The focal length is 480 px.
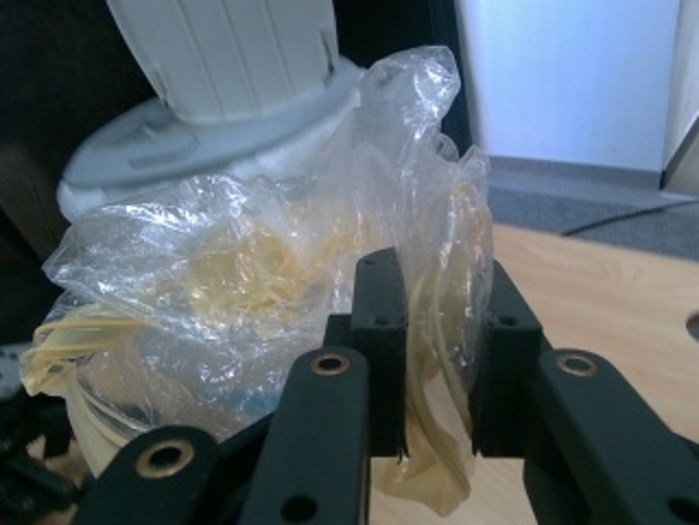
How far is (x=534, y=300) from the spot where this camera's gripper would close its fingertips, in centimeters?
37.3

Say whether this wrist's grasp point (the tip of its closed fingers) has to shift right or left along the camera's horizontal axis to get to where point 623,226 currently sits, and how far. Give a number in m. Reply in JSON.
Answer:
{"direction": "right", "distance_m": 0.877}

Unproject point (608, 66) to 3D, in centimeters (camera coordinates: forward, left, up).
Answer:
(145.5, -83.0, 62.7)

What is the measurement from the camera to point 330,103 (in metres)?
0.36

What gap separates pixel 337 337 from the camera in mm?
86

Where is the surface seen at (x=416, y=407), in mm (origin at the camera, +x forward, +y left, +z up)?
(85, -12, -26)

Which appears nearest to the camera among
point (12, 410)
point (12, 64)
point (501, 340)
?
point (501, 340)

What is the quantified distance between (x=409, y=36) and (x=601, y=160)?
0.85 m

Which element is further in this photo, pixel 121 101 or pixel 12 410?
pixel 121 101

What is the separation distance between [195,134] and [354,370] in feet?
1.19

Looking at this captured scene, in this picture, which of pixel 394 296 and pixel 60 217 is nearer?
pixel 394 296

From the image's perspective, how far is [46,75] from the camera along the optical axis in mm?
1128

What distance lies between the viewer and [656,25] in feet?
4.32

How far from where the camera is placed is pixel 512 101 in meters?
1.73

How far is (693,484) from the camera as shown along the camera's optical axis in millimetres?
47

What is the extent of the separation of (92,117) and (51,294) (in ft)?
1.48

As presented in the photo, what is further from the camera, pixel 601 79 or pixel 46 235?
pixel 601 79

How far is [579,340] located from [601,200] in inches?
56.96

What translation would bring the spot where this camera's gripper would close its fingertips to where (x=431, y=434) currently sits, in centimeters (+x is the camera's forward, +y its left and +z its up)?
(-2.6, 0.2, -2.5)

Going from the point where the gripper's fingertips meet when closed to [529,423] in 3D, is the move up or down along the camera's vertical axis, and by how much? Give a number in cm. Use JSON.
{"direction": "down", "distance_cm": 2.0}

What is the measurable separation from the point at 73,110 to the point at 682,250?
1676 millimetres

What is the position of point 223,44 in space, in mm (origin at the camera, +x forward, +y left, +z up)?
(375, 97, 169)

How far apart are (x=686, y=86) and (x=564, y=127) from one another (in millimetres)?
404

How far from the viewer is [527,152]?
1.81m

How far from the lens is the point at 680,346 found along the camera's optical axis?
360mm

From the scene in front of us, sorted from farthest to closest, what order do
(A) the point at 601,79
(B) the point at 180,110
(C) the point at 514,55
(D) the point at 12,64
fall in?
1. (C) the point at 514,55
2. (A) the point at 601,79
3. (D) the point at 12,64
4. (B) the point at 180,110

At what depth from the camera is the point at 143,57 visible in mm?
390
